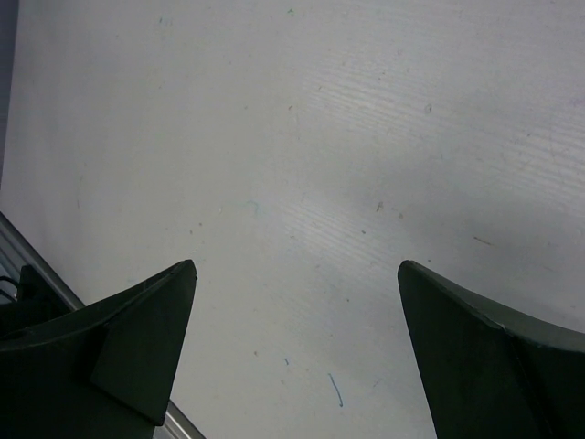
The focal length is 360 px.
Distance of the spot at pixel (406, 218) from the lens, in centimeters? about 22.4 centimeters
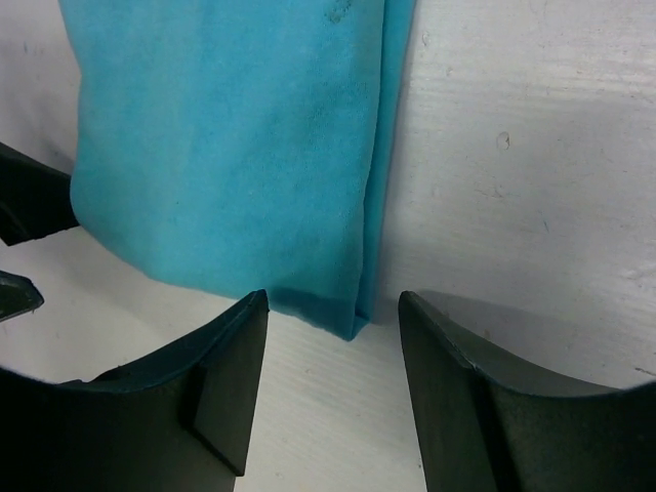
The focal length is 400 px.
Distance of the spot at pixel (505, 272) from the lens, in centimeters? about 13.5 centimeters
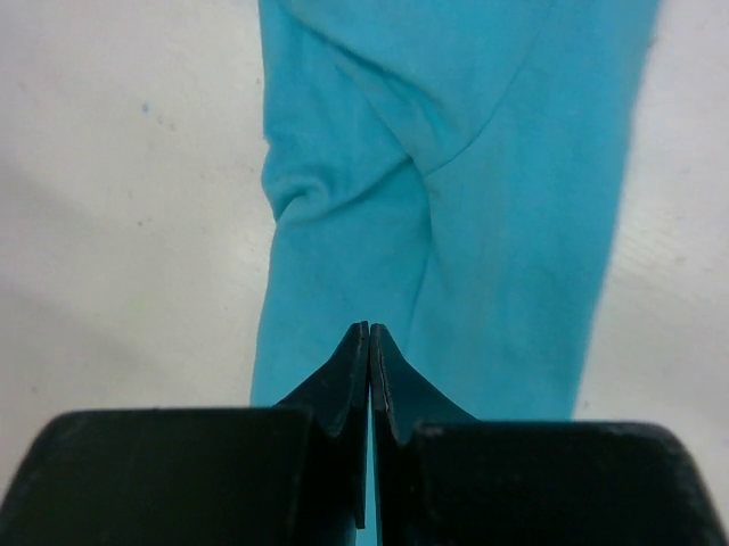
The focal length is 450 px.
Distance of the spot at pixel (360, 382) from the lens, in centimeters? about 9.6 centimeters
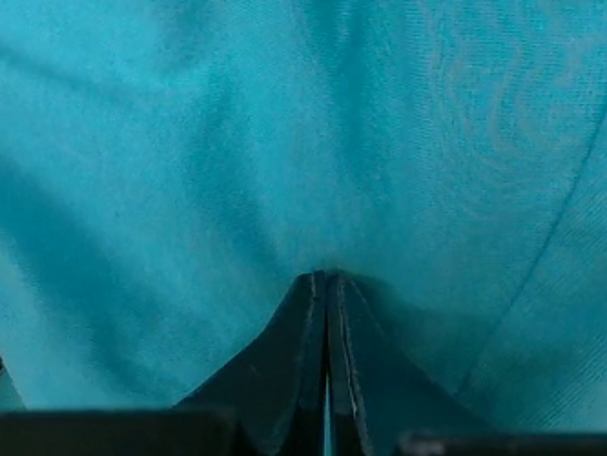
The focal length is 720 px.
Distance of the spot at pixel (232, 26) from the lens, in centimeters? about 12.9 centimeters
